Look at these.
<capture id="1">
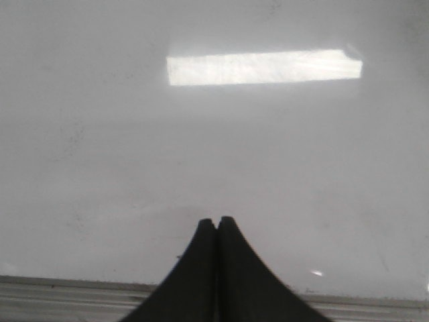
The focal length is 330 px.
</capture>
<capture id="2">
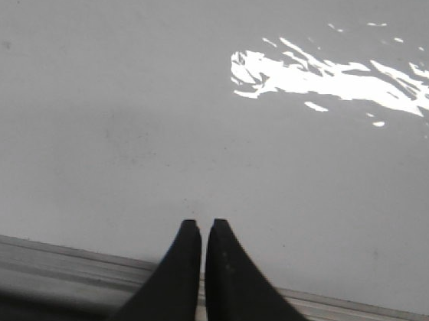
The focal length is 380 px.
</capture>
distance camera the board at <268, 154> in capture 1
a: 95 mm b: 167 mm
b
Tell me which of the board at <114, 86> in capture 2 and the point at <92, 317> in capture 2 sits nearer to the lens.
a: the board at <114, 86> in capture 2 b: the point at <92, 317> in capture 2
b
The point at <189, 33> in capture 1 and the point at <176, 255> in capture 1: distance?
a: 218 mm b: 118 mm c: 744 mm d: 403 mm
b
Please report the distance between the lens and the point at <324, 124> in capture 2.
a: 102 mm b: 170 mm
b
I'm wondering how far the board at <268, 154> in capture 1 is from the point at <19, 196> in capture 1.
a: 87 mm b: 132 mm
b
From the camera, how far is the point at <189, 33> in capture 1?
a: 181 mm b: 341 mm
a
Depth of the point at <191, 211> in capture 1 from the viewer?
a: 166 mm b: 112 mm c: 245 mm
a
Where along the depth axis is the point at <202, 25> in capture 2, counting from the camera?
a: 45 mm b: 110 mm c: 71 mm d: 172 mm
d
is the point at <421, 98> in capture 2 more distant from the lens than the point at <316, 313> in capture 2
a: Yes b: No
a
